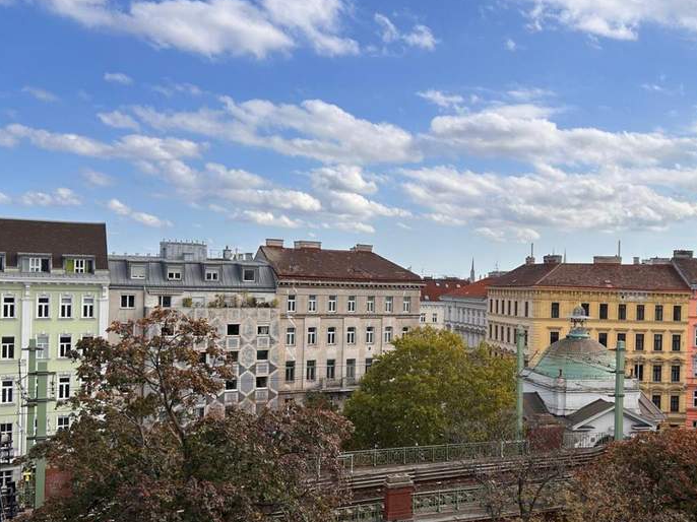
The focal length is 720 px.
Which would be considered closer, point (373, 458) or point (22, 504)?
point (22, 504)

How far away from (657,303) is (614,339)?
4.71 meters

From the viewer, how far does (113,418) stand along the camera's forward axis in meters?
13.4

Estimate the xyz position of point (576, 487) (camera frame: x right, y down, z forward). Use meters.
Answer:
(6.50, 6.48, 19.89)

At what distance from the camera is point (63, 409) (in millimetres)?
45619

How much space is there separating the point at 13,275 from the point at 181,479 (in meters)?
36.1

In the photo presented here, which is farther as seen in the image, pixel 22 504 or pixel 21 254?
pixel 21 254

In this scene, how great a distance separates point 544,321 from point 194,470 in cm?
5138

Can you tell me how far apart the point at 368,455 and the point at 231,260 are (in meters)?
31.5

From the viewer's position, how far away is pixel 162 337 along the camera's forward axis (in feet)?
44.1

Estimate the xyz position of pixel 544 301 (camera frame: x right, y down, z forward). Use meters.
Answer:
(16.65, 3.43, 60.19)

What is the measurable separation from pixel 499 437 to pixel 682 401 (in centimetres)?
3389

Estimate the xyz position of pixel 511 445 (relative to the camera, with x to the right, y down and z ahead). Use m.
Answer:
(6.44, 7.29, 27.75)

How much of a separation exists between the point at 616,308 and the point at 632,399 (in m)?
21.1

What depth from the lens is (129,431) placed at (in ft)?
44.0

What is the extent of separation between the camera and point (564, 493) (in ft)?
60.4

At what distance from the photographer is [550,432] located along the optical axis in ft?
95.3

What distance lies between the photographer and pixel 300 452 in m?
13.3

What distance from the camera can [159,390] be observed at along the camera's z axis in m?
13.7

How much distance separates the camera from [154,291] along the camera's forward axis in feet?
166

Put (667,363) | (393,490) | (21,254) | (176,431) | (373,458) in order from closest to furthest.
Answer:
1. (176,431)
2. (393,490)
3. (373,458)
4. (21,254)
5. (667,363)

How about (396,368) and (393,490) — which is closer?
(393,490)

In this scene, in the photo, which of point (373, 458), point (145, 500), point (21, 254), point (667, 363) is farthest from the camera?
point (667, 363)
